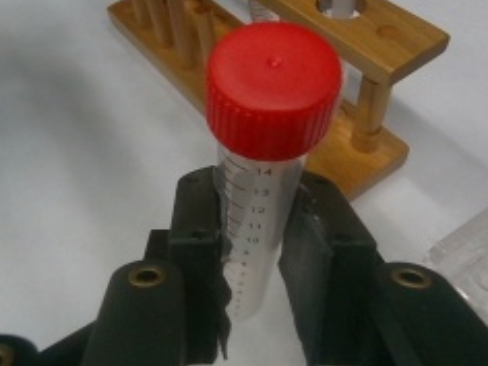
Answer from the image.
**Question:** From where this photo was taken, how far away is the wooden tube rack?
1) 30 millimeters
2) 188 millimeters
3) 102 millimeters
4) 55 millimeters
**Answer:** 2

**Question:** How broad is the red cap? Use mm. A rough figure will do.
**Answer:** 16 millimeters.

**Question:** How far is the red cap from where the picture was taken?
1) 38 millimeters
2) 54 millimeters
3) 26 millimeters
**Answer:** 2

